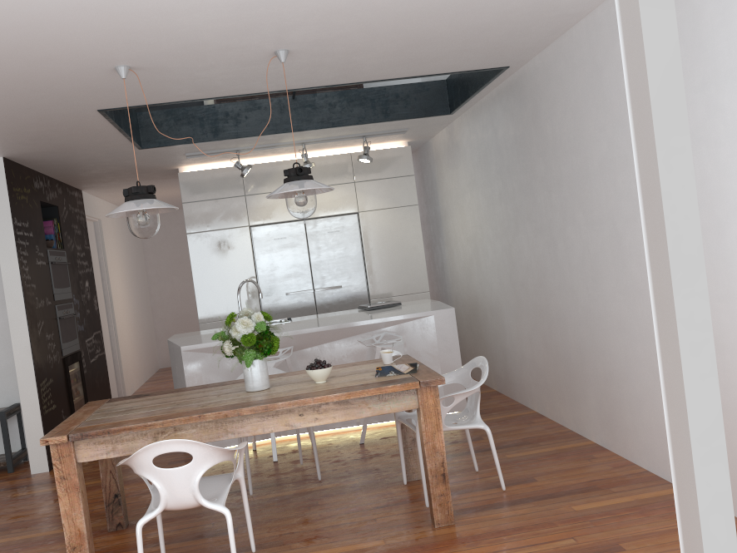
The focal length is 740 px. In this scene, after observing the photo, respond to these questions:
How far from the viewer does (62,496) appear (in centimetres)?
336

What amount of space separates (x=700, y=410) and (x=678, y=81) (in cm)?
77

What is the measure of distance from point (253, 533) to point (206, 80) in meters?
2.56

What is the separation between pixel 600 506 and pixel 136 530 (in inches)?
85.9

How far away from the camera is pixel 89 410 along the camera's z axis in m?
3.95

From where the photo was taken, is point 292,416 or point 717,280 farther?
point 292,416

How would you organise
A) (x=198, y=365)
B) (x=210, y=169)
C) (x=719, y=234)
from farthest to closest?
1. (x=210, y=169)
2. (x=198, y=365)
3. (x=719, y=234)

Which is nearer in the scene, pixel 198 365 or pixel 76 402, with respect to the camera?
pixel 198 365

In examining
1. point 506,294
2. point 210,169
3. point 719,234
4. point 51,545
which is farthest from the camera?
point 210,169

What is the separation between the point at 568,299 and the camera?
4822mm

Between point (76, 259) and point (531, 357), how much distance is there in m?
4.69

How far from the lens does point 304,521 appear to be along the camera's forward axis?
3.92m

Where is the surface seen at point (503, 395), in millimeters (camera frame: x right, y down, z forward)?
(1180, 1040, 6467)

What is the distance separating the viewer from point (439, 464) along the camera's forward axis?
3.60 meters

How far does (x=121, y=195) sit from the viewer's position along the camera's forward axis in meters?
9.02

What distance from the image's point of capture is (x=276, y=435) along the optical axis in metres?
5.73

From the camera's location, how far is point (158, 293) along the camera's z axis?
466 inches

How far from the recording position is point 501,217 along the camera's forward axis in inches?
234

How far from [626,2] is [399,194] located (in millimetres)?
5926

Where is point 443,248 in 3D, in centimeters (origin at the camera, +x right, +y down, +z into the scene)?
(81, -30, 795)

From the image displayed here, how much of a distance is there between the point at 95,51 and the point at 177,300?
868 cm

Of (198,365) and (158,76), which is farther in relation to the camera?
(198,365)

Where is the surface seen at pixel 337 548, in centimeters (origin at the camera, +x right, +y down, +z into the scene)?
(-15, 130, 350)
